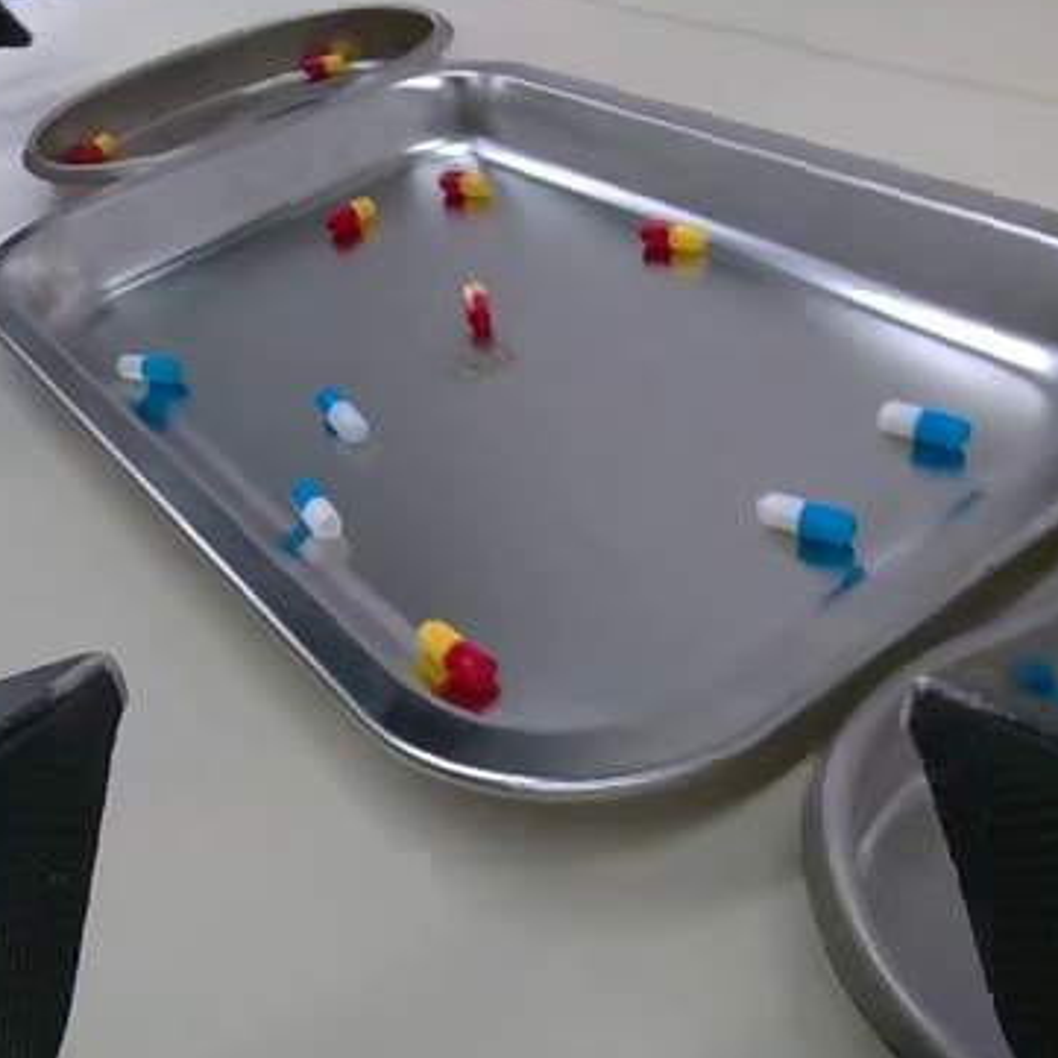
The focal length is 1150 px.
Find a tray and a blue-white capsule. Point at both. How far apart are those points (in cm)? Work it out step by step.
Tray: at (622, 640), depth ≈ 22.8 cm
Blue-white capsule: at (819, 523), depth ≈ 23.0 cm
Gap in the image plane ≈ 4.7 cm
Depth gap = 23.0 - 22.8 = 0.2 cm
Distance = sqrt(gap in the image plane^2 + depth gap^2) = sqrt(4.7^2 + 0.2^2) = 4.7 cm
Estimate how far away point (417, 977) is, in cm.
18.1
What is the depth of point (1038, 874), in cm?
8.4
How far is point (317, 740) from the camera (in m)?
0.222
